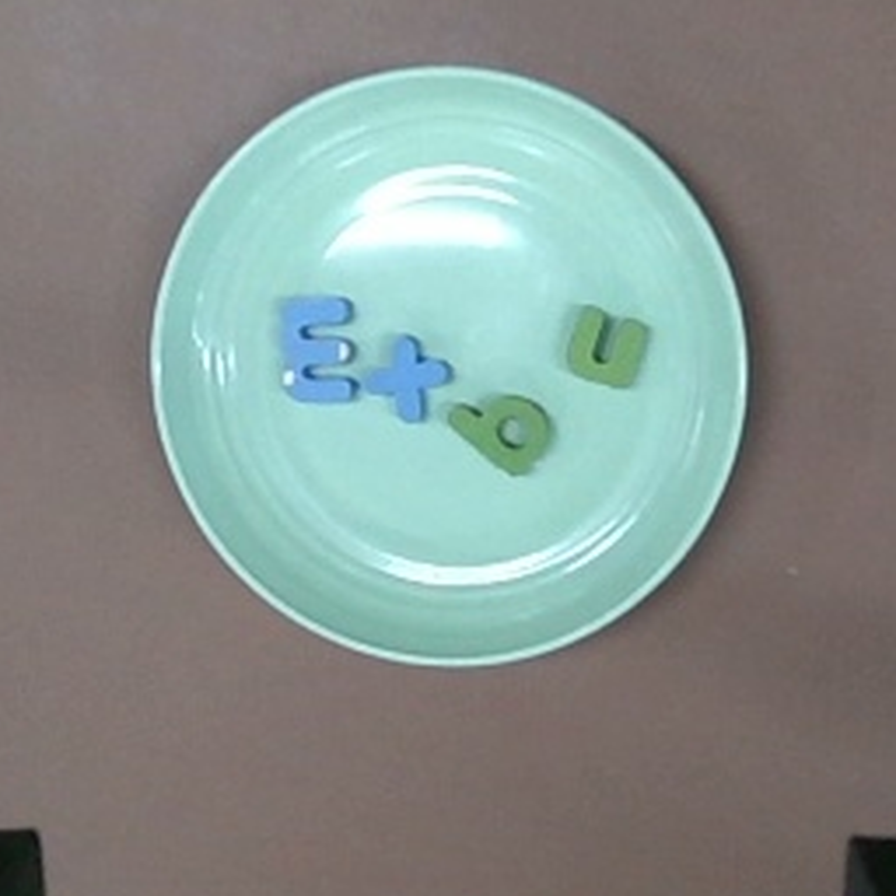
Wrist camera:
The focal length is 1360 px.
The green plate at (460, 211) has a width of 20 centimeters.
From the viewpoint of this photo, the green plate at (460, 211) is 46 centimeters away.
